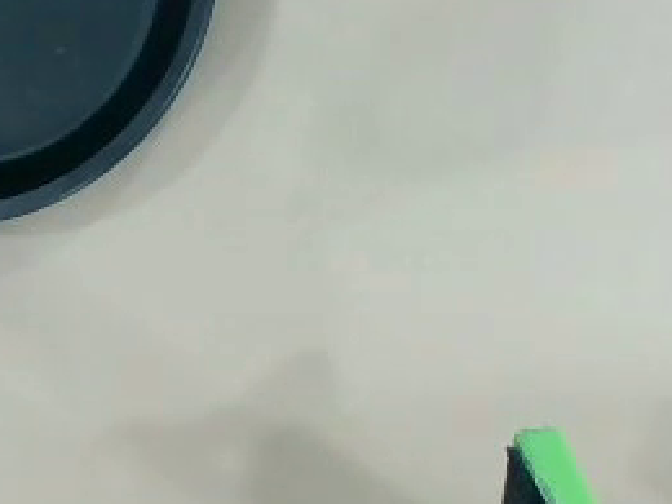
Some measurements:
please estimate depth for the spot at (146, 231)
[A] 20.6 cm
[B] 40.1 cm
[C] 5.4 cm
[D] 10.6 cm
A
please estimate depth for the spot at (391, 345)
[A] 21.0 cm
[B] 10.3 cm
A
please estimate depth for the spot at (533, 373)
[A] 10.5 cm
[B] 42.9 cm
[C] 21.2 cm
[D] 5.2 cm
C
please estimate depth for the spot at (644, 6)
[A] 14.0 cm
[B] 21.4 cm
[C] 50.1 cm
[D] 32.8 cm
B
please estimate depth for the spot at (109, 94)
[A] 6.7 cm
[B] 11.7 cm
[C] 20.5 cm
C
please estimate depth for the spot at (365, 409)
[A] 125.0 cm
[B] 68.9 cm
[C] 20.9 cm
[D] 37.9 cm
C
